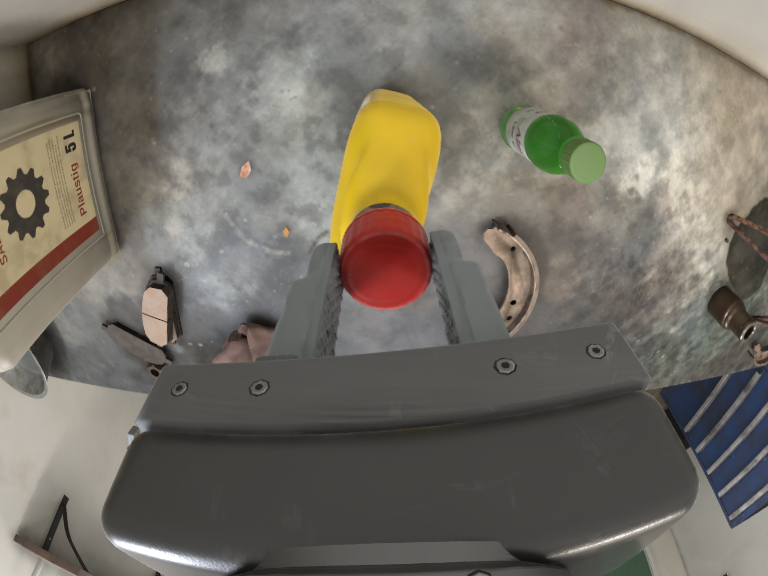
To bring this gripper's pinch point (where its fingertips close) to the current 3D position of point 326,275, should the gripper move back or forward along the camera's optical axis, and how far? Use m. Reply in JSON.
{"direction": "back", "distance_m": 0.028}

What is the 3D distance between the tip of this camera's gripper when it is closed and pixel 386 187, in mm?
42

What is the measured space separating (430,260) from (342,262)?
35 mm

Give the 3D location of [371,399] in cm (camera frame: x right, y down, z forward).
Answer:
(-0.2, 2.1, 6.8)

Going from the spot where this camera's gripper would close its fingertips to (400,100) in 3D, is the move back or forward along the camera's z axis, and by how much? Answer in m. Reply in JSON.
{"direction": "forward", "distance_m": 0.056}

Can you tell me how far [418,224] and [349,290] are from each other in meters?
0.041

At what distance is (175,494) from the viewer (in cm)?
5.1

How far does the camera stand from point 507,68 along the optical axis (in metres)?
0.309

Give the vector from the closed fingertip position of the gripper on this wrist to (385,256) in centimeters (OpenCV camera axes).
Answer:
(0.0, 0.2, -1.7)

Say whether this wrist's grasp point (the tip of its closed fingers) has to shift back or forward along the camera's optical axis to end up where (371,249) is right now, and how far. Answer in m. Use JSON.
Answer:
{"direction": "back", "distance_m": 0.019}

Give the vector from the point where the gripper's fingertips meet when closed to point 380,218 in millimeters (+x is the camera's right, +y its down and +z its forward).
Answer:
(-2, -14, -14)

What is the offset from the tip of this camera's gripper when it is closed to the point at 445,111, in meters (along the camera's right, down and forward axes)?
(0.060, -0.160, 0.172)

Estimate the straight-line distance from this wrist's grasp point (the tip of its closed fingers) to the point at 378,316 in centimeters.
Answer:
31.3

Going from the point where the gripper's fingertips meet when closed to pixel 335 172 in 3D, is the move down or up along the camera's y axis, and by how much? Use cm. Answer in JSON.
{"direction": "up", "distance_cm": 10.5}

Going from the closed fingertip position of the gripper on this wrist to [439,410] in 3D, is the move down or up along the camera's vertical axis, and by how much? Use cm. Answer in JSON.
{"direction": "down", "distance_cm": 3.6}

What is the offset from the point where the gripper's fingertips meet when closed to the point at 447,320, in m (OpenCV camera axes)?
(0.020, 0.025, -0.041)

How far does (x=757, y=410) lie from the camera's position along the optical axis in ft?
3.305

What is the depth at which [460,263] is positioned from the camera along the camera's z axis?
12.9cm

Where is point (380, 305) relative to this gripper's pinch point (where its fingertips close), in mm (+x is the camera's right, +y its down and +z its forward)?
(-2, 21, -4)

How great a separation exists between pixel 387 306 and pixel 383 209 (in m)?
0.042
